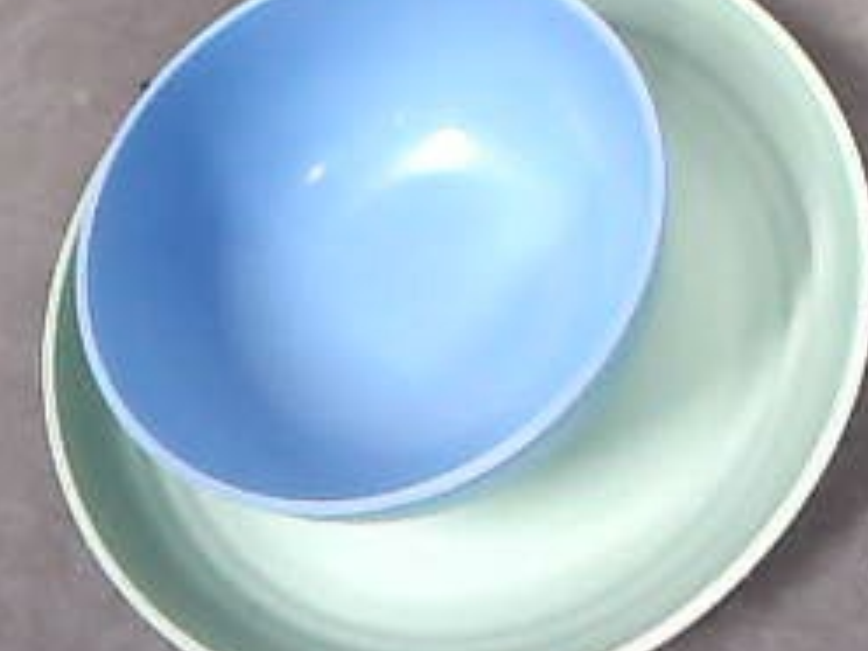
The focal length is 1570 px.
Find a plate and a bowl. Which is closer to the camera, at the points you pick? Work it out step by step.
Plate: pixel (761, 309), depth ≈ 35.8 cm
Bowl: pixel (372, 225), depth ≈ 40.6 cm
Compare the depths: 35.8 < 40.6
Closer: plate
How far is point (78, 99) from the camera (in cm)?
46.9
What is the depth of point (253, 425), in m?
0.363
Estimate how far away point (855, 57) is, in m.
0.382
